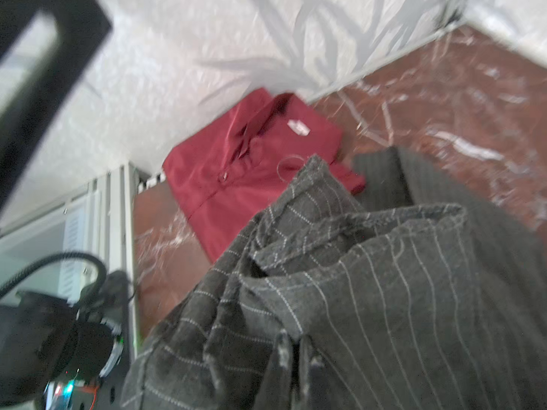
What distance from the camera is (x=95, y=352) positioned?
0.319 m

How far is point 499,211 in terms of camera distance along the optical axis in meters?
0.291

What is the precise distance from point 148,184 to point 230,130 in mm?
199

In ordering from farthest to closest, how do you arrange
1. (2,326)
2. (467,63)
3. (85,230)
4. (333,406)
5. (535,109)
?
(85,230)
(467,63)
(535,109)
(2,326)
(333,406)

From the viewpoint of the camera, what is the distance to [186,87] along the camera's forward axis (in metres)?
0.466

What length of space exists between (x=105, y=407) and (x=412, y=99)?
587 mm

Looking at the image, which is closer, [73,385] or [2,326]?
[2,326]

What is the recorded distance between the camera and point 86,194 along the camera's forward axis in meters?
0.527

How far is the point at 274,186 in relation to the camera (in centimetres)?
36.3

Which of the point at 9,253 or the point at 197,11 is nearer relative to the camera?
the point at 197,11

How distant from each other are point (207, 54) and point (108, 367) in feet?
1.471

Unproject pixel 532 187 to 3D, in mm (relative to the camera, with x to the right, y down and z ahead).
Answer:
(323, -21, 293)

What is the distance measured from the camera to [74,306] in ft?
0.969

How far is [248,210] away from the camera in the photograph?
36.8 centimetres

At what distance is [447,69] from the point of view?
41.5 cm

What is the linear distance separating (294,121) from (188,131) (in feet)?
0.760

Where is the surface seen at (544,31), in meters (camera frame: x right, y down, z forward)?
(0.441, -0.264, 0.379)

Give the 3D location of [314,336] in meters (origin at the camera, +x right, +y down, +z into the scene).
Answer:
(0.016, 0.049, 0.100)

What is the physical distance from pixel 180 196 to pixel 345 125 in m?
0.293

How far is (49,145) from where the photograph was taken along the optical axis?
469 mm

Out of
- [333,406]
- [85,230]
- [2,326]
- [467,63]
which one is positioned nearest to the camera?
[333,406]

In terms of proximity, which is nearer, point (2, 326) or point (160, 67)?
point (2, 326)

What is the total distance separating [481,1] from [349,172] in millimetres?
441
